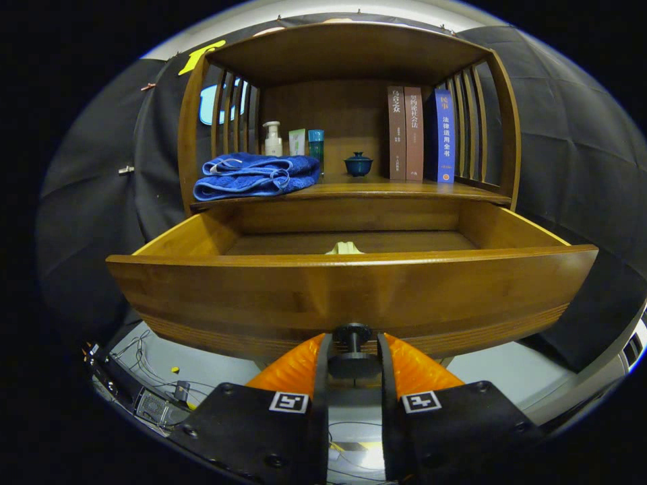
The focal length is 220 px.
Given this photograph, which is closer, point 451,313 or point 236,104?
point 451,313

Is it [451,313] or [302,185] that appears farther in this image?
[302,185]

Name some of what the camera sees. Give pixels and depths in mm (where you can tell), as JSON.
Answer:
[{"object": "folded blue towel", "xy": [256, 176], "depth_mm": 298}, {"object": "pump bottle", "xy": [271, 139], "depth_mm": 482}, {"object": "cabinet", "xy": [352, 60]}, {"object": "dark round knob", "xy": [352, 335], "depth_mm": 133}, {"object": "teal container", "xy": [316, 143], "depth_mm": 479}, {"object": "small dark lidded cup", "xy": [358, 165], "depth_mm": 482}]

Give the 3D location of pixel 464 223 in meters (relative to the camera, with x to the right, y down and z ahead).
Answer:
(0.279, -0.048, 0.378)

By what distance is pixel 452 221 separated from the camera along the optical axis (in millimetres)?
401

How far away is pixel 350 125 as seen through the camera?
54.2cm

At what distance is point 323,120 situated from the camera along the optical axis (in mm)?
541

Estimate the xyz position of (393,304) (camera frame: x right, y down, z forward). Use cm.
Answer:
(4.4, 4.6, 13.2)

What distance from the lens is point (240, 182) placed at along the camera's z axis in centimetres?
30.0

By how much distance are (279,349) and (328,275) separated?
3.61 inches

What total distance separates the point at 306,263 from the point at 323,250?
24.6 cm

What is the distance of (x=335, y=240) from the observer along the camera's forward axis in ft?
1.345

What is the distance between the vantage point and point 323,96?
50.8 cm

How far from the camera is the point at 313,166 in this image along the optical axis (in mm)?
392

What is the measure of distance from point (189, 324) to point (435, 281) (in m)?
0.208

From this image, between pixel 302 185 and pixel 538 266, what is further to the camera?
pixel 302 185

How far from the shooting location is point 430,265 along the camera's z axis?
0.393 ft

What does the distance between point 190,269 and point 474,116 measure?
22.41 inches
